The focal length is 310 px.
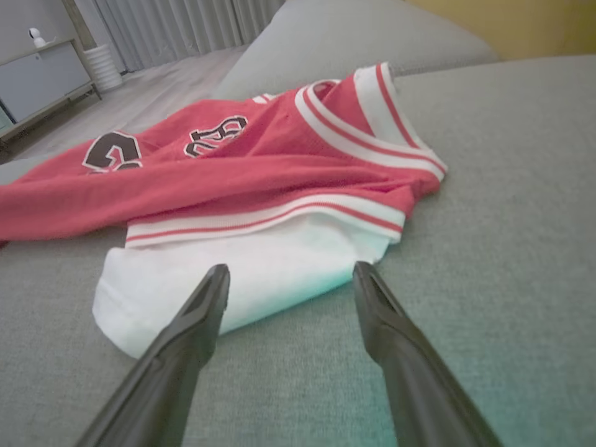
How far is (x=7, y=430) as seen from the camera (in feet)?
0.414

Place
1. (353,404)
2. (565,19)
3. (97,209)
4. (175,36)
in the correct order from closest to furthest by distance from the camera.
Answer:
(353,404) → (97,209) → (565,19) → (175,36)

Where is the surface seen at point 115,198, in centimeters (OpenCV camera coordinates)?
(-12.1, -1.7, 20.1)

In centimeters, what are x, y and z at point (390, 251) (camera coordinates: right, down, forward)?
(4.8, 1.4, 15.8)

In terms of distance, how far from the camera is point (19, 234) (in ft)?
0.694

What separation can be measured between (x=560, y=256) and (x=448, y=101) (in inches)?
7.25

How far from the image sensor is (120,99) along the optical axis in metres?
2.561

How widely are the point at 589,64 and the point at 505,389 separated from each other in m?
0.374

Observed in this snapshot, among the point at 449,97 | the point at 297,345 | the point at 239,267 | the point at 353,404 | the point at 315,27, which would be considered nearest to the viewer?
the point at 353,404

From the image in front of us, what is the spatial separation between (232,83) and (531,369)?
65.5cm

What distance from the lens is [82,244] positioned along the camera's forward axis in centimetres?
20.9

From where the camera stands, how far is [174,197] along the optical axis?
0.188 m

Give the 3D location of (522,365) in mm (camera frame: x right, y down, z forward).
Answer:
(84, 53, 111)

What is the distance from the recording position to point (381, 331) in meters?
0.079

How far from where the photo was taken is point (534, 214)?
160mm

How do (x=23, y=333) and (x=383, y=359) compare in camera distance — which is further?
(x=23, y=333)

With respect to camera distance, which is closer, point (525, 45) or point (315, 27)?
point (525, 45)

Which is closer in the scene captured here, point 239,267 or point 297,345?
point 297,345

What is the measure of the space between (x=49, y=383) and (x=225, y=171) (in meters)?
0.146

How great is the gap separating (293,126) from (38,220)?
192mm

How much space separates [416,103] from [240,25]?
3651 mm

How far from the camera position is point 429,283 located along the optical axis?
14.2 centimetres

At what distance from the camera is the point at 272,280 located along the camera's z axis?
14.3 cm
